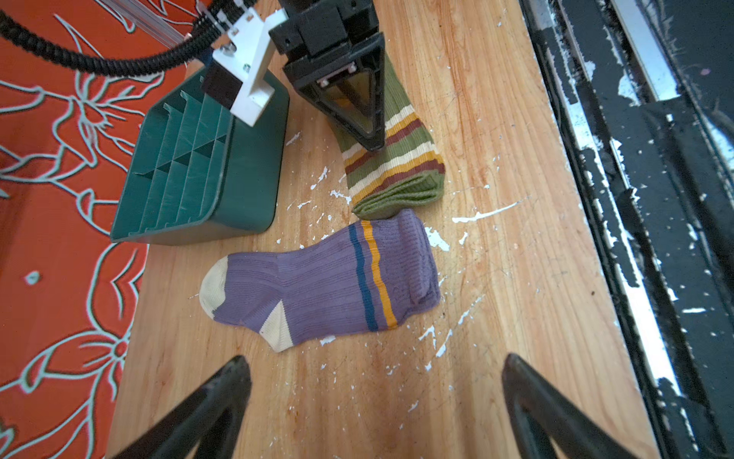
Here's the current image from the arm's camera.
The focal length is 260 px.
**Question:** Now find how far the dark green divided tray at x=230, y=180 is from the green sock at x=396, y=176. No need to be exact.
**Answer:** 19 cm

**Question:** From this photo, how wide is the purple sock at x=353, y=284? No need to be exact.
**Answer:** 9 cm

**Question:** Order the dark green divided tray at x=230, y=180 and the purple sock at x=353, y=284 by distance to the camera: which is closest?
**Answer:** The purple sock

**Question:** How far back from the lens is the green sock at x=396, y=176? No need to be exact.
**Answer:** 25 cm

